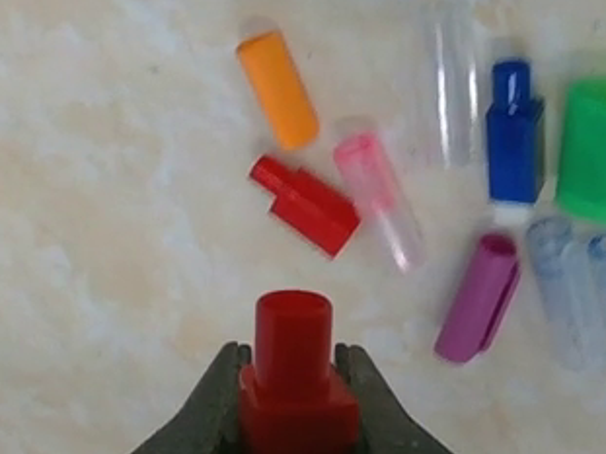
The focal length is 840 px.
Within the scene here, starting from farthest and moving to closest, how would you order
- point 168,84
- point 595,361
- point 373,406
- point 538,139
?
point 168,84 → point 595,361 → point 538,139 → point 373,406

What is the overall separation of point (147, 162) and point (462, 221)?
10.2 centimetres

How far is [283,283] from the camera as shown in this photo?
0.270 m

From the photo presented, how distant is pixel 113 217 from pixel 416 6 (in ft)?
0.440

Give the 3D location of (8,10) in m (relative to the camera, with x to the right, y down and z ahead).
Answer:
(-0.090, -0.066, 0.259)

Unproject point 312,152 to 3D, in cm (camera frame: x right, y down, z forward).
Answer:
(0.3, -2.1, 23.8)

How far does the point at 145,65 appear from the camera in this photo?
24.7 cm

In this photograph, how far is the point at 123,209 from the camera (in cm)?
28.3

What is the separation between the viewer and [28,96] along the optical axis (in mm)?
275

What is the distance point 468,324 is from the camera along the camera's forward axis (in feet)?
0.765

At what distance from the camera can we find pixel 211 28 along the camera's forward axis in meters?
0.230

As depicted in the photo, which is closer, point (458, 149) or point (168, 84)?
point (458, 149)

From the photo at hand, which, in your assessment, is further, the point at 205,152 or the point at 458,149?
the point at 205,152

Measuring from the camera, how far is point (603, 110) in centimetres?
18.3

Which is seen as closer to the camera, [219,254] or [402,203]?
[402,203]

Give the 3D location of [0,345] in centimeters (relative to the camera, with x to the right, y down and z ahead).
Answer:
(-13.1, 5.2, 36.3)

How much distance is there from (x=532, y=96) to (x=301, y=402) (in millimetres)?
129

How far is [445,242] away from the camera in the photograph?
0.769 ft

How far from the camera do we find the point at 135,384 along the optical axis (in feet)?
1.096

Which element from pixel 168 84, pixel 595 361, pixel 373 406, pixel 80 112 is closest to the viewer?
pixel 373 406

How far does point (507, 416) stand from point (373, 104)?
0.107m

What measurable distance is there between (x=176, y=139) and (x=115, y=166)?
0.029 metres

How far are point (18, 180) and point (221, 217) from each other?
0.084 metres
